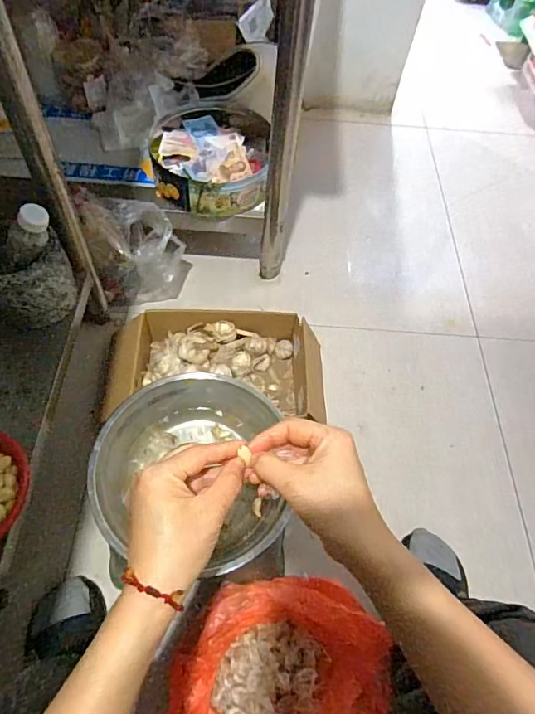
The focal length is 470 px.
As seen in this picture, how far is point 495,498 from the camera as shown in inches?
35.69

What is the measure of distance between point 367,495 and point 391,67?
1.505 meters

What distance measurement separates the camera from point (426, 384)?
1020 mm

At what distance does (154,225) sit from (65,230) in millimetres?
187

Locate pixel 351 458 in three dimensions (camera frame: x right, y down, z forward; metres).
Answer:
(0.061, 0.074, 0.348)

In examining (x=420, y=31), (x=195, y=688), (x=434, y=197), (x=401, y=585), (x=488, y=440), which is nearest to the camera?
(x=401, y=585)

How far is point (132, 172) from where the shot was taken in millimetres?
1029

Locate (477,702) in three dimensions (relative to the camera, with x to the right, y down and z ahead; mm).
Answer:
(129, 213, 297)

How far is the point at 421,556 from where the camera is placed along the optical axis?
795mm

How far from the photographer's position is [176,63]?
104.2 cm

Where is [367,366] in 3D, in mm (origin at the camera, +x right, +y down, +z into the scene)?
(217, 19, 1026)

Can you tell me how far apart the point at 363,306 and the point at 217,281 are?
0.360 meters

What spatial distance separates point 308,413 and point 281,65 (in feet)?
1.878

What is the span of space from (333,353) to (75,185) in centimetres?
60.6

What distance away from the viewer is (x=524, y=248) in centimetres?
133.2

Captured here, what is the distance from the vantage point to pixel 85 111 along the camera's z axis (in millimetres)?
1106

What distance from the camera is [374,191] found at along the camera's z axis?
1.391 meters

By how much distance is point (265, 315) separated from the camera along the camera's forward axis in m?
1.002

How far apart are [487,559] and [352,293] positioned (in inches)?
24.84

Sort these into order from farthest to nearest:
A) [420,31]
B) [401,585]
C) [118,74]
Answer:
1. [420,31]
2. [118,74]
3. [401,585]

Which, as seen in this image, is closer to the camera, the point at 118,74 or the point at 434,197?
the point at 118,74

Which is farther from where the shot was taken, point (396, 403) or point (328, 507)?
point (396, 403)

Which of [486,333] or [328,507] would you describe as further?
[486,333]
